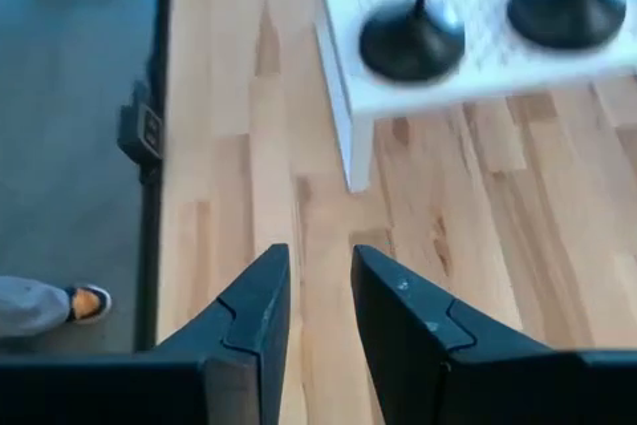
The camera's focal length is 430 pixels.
Question: Which half of a non-mirrored copy of this photo contains the dark candle holder at (566, 5), left or right?
a. right
b. left
Answer: a

Question: The dark candle holder at (566, 5) sits toward which compass direction, east or west, if this photo was taken with the camera level and looking south?
a. east
b. west
Answer: b

